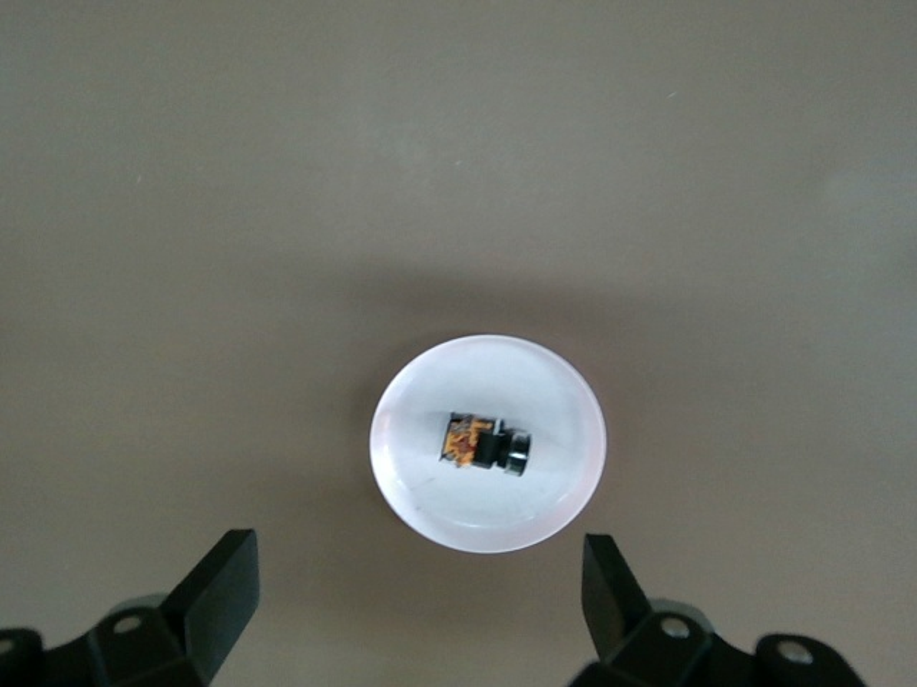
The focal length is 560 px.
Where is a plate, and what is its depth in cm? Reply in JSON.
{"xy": [473, 508], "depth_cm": 46.7}
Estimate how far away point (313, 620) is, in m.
0.500
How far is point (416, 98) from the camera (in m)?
0.398
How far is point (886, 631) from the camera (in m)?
0.488
